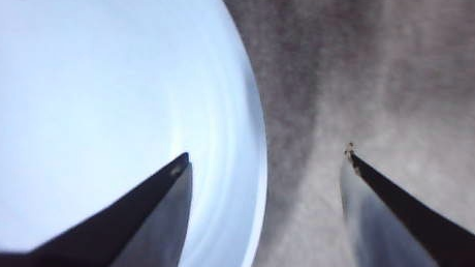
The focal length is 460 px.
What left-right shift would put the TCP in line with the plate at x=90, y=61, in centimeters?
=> Should be 7.2cm to the left.
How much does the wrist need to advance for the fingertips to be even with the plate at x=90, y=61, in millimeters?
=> Looks like 73mm.
